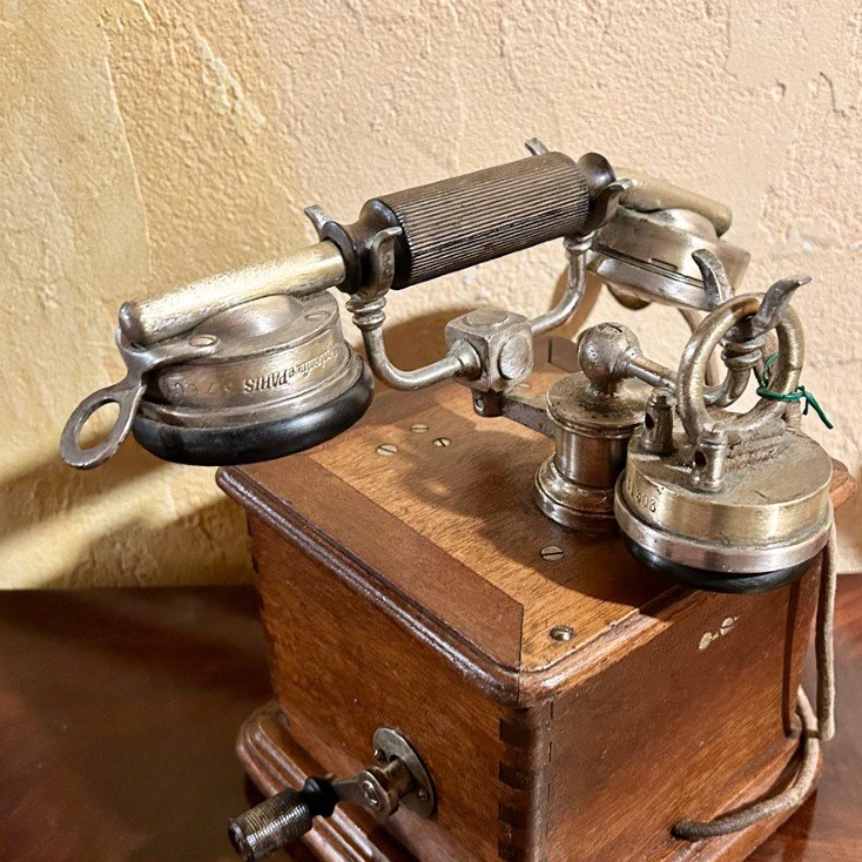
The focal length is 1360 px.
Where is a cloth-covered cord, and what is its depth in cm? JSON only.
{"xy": [808, 721], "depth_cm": 60.2}
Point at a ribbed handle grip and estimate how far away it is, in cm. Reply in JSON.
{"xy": [486, 214], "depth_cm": 46.8}
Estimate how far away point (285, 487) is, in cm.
52.7
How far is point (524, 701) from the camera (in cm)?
43.0
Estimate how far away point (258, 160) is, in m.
0.634
